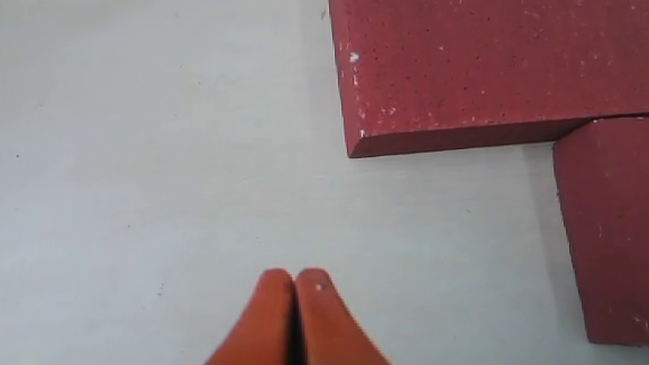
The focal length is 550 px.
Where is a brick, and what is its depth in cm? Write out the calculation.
Position in the image: (600, 162)
Edges: (601, 120), (601, 343)
Span in the image = 343 - 120 = 223 px
Actual span ≈ 12.2 cm
Distance = focal length · actual span / span in the image = 550 · 12.2 / 223 = 30.1 cm
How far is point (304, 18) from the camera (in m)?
0.36
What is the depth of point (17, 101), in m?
0.34
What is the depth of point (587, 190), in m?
0.31
